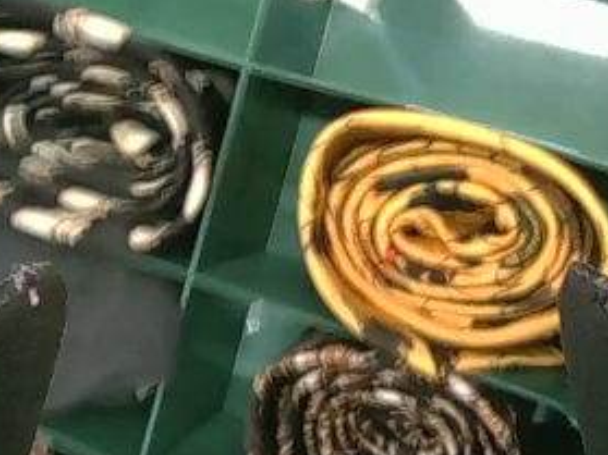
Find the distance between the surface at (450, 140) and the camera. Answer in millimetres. 211 millimetres
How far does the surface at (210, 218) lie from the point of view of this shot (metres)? 0.230 metres
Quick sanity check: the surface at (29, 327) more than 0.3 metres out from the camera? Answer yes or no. no
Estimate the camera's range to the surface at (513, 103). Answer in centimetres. 26.9 centimetres
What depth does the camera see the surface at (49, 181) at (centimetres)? 25.4 centimetres
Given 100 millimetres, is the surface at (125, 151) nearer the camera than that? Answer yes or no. no
